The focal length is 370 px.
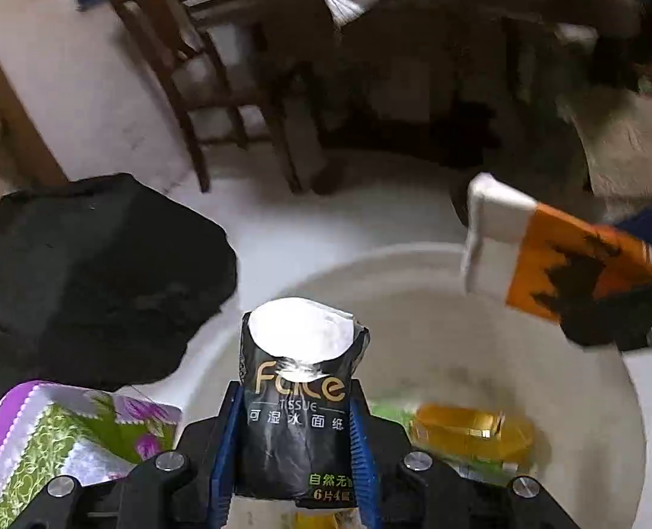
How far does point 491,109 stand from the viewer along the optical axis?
1.152 m

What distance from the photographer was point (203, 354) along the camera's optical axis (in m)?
0.878

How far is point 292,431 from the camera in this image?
0.090 m

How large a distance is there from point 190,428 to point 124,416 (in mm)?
348

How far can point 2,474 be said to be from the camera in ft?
0.646

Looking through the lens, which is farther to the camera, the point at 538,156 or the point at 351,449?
the point at 538,156

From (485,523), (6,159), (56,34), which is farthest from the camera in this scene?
(6,159)

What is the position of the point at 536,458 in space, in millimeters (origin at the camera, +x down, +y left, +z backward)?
(143, -166, -220)

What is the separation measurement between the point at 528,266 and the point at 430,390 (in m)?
0.257

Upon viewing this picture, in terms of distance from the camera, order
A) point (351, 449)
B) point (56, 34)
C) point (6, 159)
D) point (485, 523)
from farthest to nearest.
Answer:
1. point (6, 159)
2. point (56, 34)
3. point (351, 449)
4. point (485, 523)

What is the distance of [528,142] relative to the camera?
121.2 cm

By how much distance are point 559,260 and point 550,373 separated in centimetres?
15.7

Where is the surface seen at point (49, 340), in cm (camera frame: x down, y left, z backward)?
(17.3, 66.9, -69.7)

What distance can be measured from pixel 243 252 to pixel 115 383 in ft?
1.769

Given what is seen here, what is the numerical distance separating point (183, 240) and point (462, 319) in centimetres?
93.1

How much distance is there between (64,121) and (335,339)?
1310mm

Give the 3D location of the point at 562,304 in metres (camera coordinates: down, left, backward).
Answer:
(0.010, -0.070, -0.092)

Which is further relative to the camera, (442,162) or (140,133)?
(140,133)

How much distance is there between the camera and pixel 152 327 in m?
0.842

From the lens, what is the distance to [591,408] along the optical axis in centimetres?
16.7

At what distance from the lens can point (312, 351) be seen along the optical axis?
4.16 inches

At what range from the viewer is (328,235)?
3.556ft

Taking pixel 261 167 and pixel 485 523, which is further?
pixel 261 167
